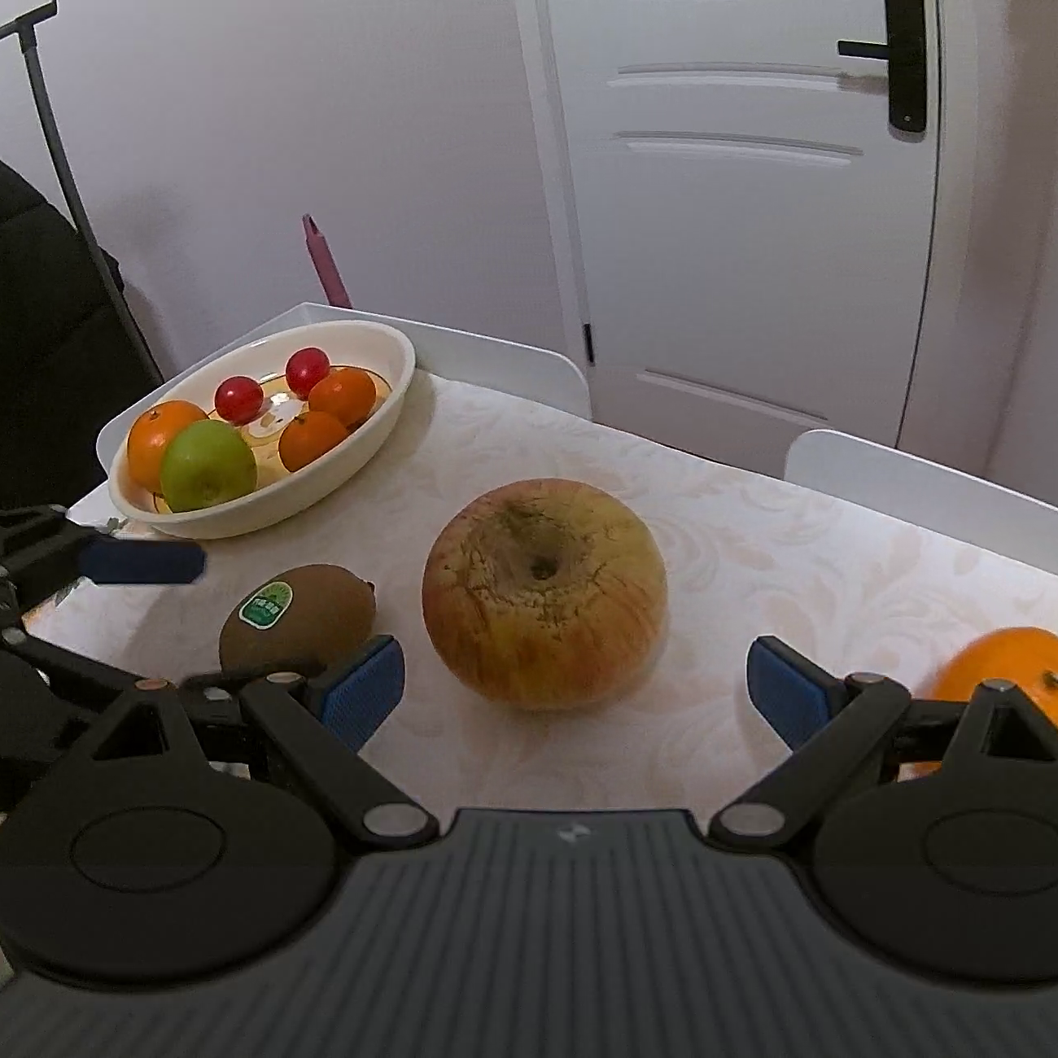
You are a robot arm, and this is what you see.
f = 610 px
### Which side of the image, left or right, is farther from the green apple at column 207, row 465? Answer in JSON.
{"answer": "right"}

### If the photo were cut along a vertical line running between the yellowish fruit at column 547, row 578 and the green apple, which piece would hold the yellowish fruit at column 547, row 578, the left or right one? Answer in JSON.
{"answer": "right"}

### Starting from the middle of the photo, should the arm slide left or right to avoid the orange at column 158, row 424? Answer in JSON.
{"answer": "right"}

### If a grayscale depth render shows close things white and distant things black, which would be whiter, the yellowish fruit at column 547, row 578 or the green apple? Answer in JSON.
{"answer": "the yellowish fruit"}

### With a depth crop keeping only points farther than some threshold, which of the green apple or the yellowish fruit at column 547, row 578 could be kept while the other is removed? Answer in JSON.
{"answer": "the green apple"}

